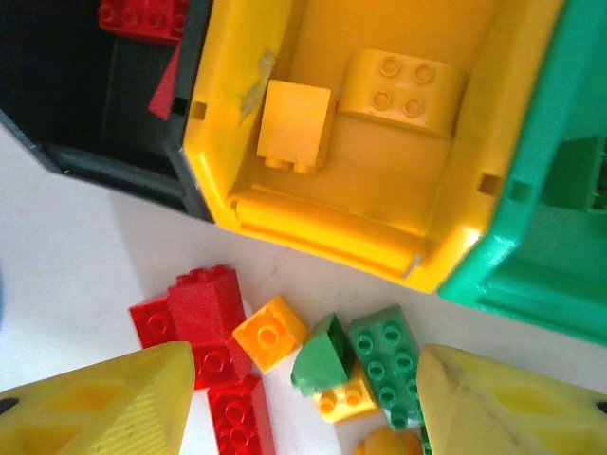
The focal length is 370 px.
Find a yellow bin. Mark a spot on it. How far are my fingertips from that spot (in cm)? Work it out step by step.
Where the fingertips would meet: pixel (307, 360), depth ≈ 9.4 cm
Yellow bin: pixel (313, 223), depth ≈ 17.9 cm
Ahead = object depth - fingertip depth = 17.9 - 9.4 = 8.5 cm
Right of the fingertips ≈ 0.4 cm
Down from the fingertips ≈ -3.6 cm
Straight-line distance = sqrt(ahead^2 + right^2 + down^2) = sqrt(8.5^2 + 0.4^2 + (-3.6)^2) = 9.2 cm
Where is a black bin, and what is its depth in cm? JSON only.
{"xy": [86, 114], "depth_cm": 23.5}
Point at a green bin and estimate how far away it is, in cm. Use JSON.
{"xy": [541, 238], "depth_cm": 19.5}
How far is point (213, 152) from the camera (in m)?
0.160
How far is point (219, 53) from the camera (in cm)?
14.5
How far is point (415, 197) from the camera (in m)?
0.206
